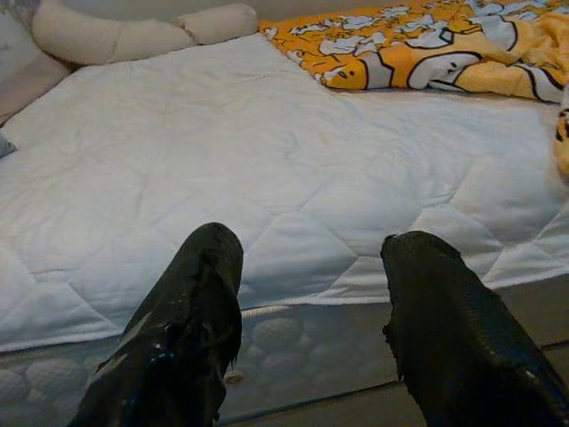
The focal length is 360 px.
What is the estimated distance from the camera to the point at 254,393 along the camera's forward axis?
1.651 feet

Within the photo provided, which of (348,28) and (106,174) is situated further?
(348,28)

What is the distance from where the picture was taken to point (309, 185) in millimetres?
478

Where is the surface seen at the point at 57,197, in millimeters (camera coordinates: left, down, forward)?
(336, -19, 530)

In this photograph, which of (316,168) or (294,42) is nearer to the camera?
(316,168)

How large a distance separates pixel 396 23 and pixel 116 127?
34.04 inches

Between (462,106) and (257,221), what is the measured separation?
1.312 feet

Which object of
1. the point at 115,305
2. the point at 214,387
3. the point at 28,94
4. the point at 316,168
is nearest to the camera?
the point at 214,387

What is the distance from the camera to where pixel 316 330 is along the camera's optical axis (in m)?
0.454

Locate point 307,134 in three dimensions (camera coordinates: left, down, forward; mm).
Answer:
(-38, -124, 590)

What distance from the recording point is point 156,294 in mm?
68

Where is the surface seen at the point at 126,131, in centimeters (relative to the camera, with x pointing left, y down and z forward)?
(31.1, -15.6, 70.7)

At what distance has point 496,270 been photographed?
1.459 ft

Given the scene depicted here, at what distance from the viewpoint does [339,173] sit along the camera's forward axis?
0.491 m

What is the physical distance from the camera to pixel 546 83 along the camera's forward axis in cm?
53.9

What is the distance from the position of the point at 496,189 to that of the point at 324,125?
277 mm

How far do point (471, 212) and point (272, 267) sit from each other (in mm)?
255

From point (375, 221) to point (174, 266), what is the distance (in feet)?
1.254

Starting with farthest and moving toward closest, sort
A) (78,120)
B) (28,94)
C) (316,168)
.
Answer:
1. (28,94)
2. (78,120)
3. (316,168)

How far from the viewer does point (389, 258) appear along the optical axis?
99 mm

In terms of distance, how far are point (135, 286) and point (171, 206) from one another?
0.117 meters

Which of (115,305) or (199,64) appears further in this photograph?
(199,64)

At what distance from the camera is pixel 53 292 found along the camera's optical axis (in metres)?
0.411
